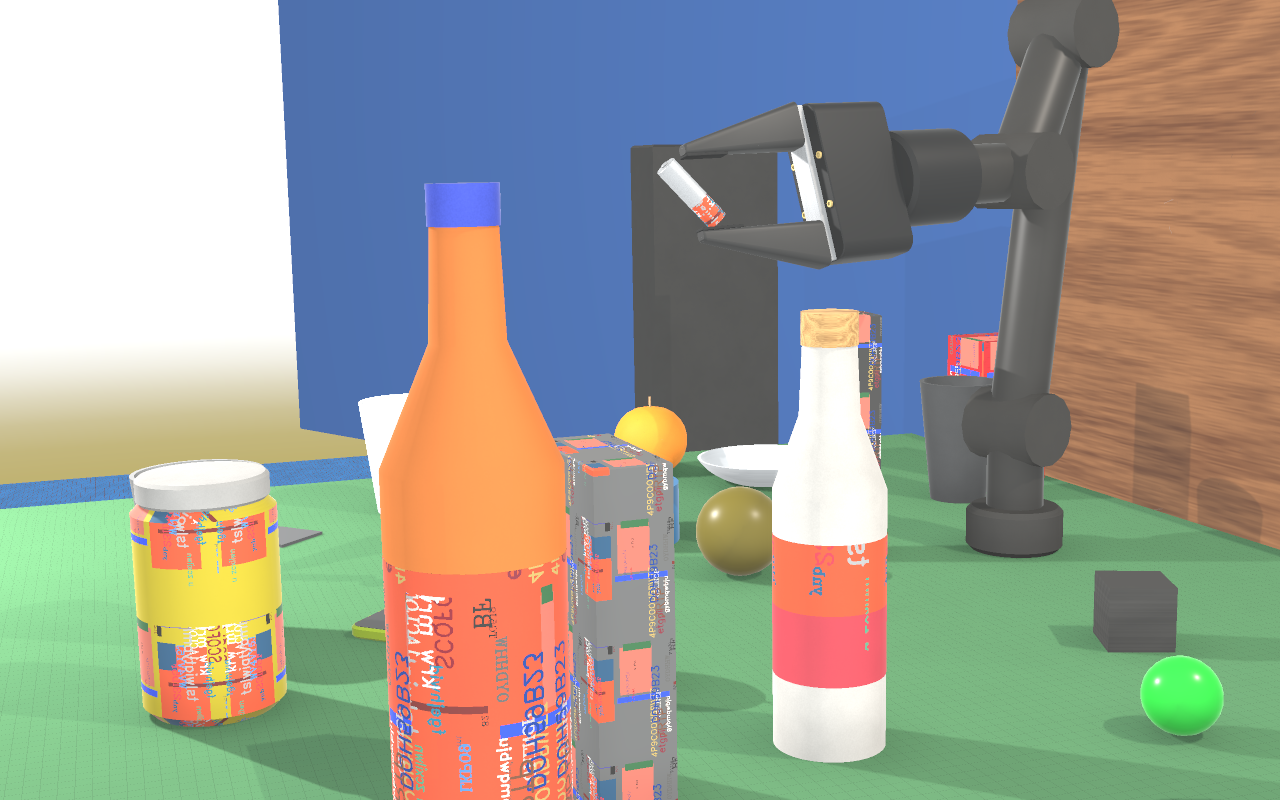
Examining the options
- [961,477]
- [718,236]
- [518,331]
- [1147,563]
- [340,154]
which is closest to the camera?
[718,236]

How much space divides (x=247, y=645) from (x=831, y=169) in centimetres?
48.4

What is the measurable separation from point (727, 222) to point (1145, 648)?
1700mm

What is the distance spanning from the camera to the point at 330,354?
5.900 metres

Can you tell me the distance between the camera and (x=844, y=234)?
1015 millimetres

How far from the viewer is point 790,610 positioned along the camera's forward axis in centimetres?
78.5

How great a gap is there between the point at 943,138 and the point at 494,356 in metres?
0.561

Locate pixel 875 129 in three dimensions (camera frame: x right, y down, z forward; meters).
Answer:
(0.162, -0.186, 1.048)

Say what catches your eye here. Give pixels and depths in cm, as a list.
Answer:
- block (1135,611): 94.9 cm

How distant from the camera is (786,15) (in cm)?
423.9

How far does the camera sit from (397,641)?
2.011 feet

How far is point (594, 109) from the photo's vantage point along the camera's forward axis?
188.32 inches

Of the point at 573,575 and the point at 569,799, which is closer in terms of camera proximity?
the point at 569,799

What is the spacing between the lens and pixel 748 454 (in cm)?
154.2

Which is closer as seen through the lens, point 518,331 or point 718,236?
point 718,236

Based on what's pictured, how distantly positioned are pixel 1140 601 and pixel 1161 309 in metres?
0.645

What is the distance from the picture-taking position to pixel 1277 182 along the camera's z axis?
135.8 centimetres

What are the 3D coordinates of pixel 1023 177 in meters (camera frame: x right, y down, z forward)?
(0.278, -0.161, 1.104)
